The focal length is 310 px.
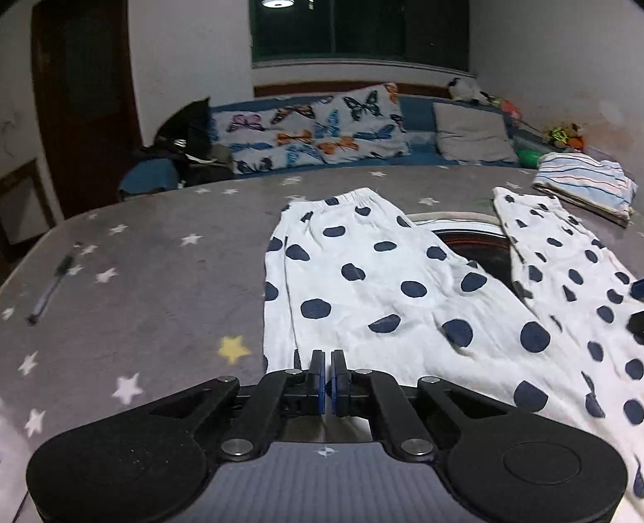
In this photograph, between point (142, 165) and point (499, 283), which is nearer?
point (499, 283)

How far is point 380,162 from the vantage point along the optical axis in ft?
5.374

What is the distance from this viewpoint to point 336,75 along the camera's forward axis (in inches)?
87.39

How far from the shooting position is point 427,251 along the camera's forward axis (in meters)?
0.245

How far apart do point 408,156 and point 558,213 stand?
1.580m

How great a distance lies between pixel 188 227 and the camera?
34.2 centimetres

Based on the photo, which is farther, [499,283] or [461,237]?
[461,237]

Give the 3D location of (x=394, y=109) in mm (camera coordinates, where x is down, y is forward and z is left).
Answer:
(-953, 1719, -443)

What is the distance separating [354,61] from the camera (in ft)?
7.185

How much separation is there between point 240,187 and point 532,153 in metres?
2.068

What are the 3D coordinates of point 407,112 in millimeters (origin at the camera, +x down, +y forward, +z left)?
(-992, 1812, -553)

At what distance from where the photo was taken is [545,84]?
160.8 centimetres

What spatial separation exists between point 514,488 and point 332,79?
2.679 metres

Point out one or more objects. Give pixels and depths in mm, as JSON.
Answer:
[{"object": "trousers", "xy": [378, 283], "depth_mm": 213}]

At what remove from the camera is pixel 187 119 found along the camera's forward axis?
1.544m

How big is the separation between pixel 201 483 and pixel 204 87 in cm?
213.0

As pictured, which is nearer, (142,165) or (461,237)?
(461,237)

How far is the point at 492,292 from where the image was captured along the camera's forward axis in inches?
7.87
